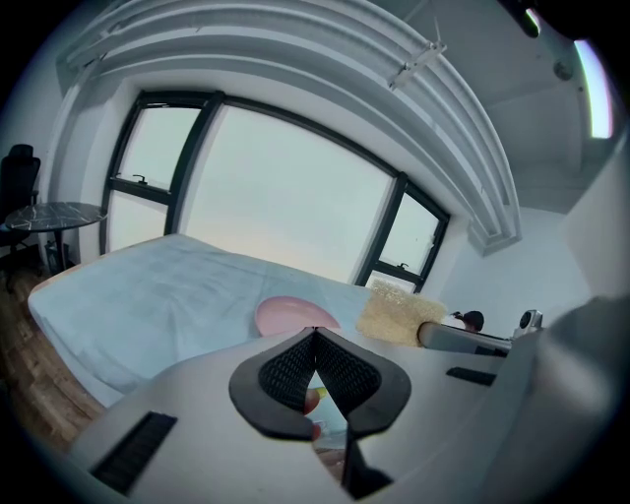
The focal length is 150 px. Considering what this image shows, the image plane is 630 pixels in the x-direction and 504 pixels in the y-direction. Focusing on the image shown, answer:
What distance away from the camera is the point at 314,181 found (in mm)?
1088

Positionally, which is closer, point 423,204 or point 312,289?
point 312,289

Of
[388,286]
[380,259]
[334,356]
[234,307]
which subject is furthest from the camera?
[380,259]

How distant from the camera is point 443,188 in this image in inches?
40.35

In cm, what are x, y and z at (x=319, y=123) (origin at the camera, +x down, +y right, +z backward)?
(-98.8, 3.2, -92.7)

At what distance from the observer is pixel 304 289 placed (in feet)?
2.159

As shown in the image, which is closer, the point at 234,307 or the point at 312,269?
the point at 234,307

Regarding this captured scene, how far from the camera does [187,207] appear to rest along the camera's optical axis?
3.004ft

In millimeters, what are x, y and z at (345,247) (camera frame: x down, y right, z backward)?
(-41, 259, -1277)

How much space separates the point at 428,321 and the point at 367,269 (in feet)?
3.940

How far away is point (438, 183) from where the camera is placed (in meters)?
1.002

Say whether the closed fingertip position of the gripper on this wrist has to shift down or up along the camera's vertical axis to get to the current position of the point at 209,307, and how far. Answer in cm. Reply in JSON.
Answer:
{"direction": "down", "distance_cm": 8.9}

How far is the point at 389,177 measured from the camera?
120.9 cm

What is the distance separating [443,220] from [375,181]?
103.0cm

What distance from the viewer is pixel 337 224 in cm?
121.2

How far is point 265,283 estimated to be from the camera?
57.1 centimetres

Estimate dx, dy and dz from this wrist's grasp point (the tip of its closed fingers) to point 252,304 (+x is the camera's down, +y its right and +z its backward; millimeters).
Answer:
(105, -197, -305)

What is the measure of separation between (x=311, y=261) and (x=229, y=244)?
0.672 m

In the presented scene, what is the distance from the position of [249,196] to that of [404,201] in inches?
53.90

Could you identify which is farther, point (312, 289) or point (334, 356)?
point (312, 289)

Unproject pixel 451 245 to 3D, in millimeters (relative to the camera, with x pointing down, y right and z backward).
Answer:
(-76, 1532, -1330)

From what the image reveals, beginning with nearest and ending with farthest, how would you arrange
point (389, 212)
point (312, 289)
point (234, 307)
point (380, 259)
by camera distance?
1. point (234, 307)
2. point (312, 289)
3. point (389, 212)
4. point (380, 259)

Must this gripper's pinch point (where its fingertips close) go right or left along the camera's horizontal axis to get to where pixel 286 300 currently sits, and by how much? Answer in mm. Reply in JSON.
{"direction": "left", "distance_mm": 102}

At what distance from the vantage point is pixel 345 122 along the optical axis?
824 millimetres

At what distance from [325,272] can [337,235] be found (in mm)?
334

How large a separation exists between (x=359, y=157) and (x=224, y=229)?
1.244 meters

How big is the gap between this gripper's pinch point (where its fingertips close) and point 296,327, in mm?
337
